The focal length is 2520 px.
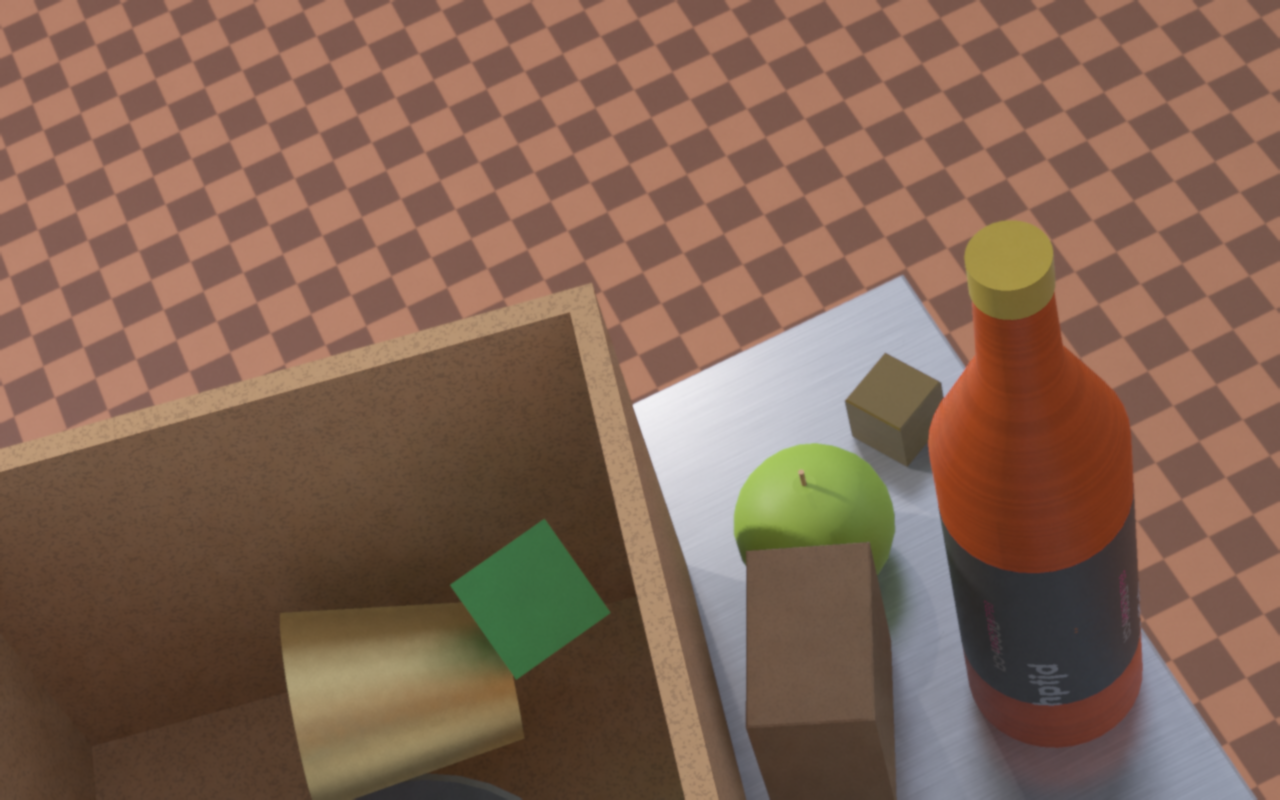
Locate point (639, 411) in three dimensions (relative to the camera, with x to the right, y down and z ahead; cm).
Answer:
(0.0, 0.6, 122.3)

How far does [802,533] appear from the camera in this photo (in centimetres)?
109.5

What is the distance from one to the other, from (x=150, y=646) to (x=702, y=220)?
1295 mm

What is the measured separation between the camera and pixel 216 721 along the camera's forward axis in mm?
1165

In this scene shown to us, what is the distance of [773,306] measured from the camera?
2278 millimetres

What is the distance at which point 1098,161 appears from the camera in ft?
7.549

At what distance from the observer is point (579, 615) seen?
99.8cm

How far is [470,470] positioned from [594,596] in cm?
9.2

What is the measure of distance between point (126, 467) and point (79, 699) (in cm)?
17.5

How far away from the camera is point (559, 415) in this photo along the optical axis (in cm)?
103.8

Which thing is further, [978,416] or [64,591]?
[64,591]

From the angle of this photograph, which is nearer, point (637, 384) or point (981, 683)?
point (981, 683)

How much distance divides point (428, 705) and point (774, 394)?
0.268 metres

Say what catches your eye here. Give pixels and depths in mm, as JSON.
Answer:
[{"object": "cup", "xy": [392, 694], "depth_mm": 1029}, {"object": "cube", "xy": [894, 409], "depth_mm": 1157}]

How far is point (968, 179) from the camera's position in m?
2.317

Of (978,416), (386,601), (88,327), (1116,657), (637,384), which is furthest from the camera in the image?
(88,327)

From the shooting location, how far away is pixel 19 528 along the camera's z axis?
102.5 centimetres

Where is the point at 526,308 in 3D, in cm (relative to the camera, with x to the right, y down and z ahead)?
(-4.5, -3.6, 99.0)
